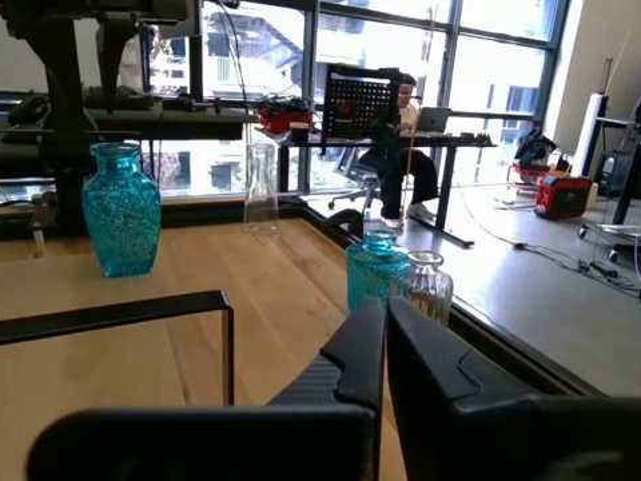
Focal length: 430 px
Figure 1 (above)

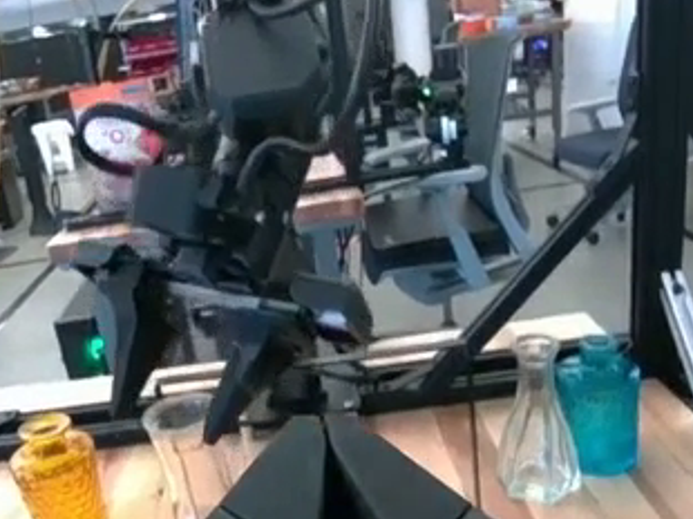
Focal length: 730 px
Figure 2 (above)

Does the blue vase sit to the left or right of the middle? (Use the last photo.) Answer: right
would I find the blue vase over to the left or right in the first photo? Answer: left
